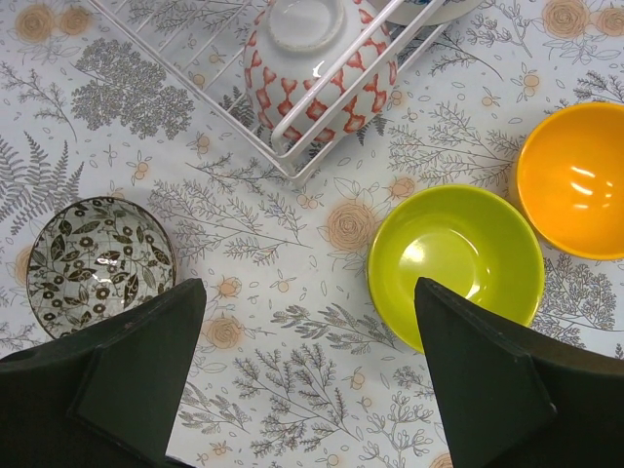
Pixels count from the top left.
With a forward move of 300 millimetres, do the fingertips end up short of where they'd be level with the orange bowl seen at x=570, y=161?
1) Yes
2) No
2) No
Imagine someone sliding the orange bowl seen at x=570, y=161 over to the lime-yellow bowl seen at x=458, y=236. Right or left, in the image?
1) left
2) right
1) left
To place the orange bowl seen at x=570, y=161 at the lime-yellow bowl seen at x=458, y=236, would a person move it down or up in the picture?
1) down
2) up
1) down
